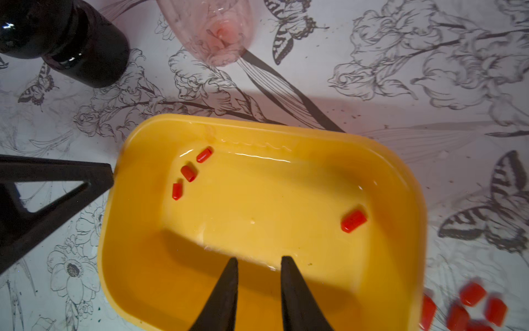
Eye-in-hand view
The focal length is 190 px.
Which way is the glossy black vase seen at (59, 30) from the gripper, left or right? Left
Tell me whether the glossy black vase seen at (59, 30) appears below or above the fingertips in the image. Above
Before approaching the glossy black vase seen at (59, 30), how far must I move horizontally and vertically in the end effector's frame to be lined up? Left: 8.6 inches, up: 4.6 inches
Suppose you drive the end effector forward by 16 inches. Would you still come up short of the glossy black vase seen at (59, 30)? Nope
